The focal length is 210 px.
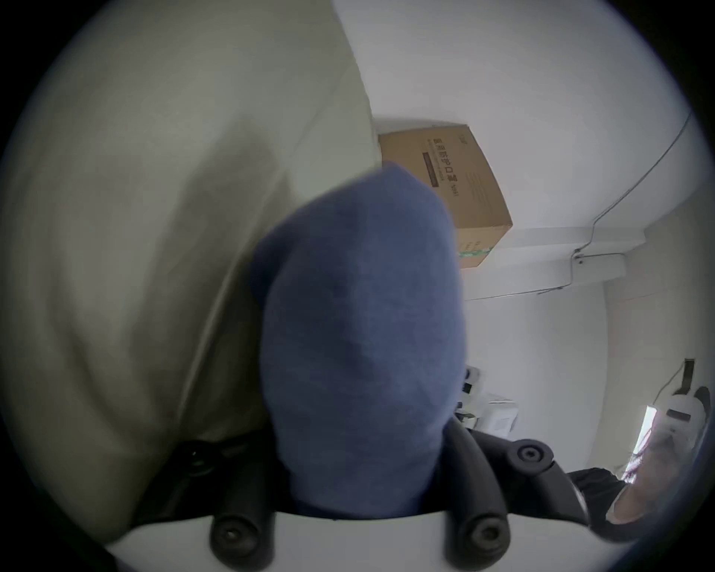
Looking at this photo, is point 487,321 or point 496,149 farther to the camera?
point 487,321

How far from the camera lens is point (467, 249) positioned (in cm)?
88.8

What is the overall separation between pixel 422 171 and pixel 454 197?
184mm

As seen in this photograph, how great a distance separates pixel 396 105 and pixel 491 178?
53.9cm

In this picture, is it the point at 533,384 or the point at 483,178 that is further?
the point at 533,384

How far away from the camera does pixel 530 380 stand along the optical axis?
92.92 inches

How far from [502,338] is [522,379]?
77.0 centimetres

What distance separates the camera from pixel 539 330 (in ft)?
8.21

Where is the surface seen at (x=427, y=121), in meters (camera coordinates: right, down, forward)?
(0.347, -0.824, 0.812)

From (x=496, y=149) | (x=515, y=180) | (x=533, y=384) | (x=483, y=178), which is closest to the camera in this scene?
(x=483, y=178)

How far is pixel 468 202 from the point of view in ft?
2.37

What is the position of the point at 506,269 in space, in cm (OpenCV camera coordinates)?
(232.0, -26.7, 278.8)

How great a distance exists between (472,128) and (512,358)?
3130 mm

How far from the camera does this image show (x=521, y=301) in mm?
2693

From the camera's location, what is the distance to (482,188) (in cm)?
71.8

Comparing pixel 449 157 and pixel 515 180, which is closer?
pixel 449 157

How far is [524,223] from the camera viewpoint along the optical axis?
5.841 ft

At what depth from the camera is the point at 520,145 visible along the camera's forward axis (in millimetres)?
822

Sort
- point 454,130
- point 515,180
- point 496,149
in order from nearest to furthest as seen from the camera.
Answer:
point 454,130, point 496,149, point 515,180

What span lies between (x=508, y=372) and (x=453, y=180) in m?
3.10

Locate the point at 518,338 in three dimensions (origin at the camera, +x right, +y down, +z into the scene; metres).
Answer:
(2.468, 0.797, 2.587)

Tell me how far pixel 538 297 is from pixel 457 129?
3.16 metres

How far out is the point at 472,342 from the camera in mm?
2795
